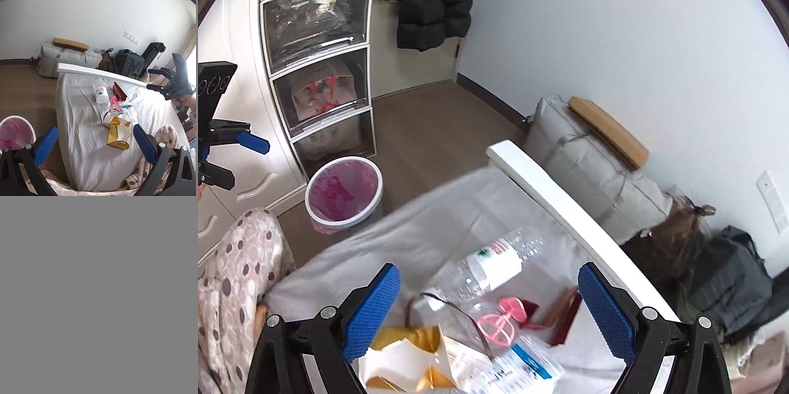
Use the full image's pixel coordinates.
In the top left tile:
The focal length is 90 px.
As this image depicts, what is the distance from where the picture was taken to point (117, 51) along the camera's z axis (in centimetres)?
131.9

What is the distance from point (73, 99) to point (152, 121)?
1.824 feet

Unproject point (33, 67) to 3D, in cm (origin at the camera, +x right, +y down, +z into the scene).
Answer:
(-87.2, -41.8, 99.7)

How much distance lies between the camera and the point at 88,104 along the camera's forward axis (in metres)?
0.43

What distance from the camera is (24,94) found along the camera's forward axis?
73.2 centimetres

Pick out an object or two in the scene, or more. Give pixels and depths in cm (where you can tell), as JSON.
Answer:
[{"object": "empty clear plastic bottle", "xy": [100, 94]}, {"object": "white footboard", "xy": [97, 72], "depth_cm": 60.3}, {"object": "dark red carton", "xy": [119, 91], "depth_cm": 53.6}, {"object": "pink liner", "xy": [15, 133]}, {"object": "blue-printed plastic packet", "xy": [129, 112], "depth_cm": 50.4}, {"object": "white-sheeted bed", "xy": [82, 150], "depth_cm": 27.8}]

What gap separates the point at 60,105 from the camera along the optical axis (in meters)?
0.37

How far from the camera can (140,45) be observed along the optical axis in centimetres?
129.1

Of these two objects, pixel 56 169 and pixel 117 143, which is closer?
pixel 117 143

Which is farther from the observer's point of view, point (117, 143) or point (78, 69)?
point (78, 69)

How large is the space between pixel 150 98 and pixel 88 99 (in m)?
0.67

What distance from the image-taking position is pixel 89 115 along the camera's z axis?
0.39 metres

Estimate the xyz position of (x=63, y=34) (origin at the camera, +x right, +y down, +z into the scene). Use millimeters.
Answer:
(-416, -789, 889)

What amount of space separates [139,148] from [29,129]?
0.58 metres

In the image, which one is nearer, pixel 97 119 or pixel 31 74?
pixel 97 119

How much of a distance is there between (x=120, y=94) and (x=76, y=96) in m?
0.25

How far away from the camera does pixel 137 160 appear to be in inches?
12.96

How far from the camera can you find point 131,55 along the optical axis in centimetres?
119.0
